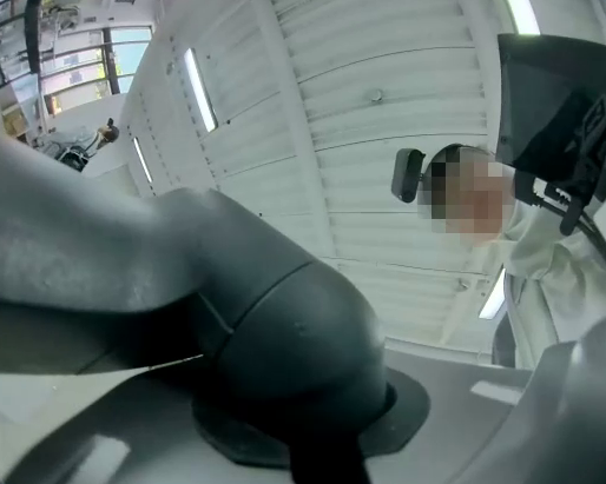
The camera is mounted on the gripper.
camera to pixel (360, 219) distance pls Roughly 192.5 centimetres from the viewpoint.
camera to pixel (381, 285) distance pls Roughly 224.6 centimetres from the viewpoint.
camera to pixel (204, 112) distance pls Roughly 169.5 centimetres from the viewpoint.
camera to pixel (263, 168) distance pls Roughly 216.6 centimetres from the viewpoint.
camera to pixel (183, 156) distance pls Roughly 280.7 centimetres from the viewpoint.
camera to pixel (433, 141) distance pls Roughly 117.1 centimetres from the viewpoint.
